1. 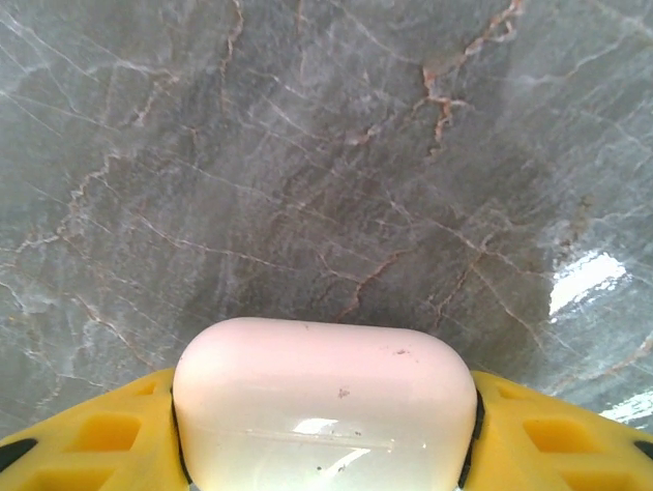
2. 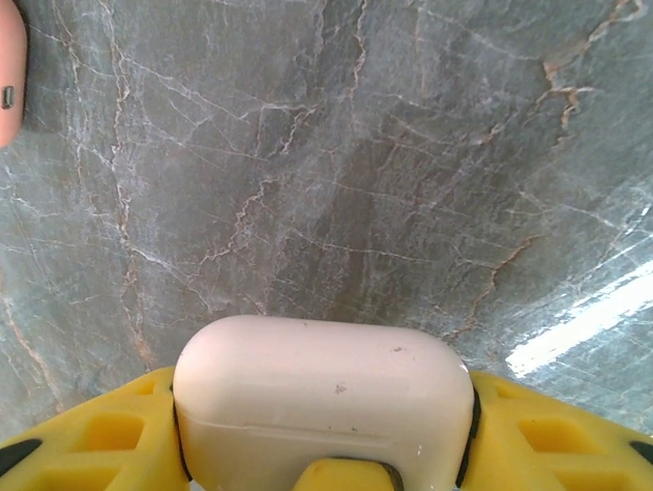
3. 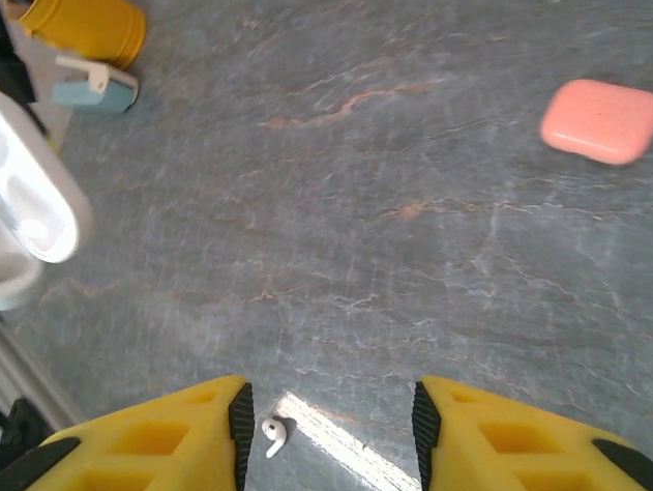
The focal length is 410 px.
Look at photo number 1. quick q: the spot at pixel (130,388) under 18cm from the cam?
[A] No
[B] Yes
[B]
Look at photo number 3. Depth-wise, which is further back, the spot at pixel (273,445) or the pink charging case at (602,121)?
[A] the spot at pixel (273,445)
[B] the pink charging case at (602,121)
[A]
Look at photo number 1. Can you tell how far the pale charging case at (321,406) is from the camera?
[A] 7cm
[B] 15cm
[A]
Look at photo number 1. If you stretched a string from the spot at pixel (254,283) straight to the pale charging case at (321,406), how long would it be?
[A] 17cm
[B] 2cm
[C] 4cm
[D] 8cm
[C]
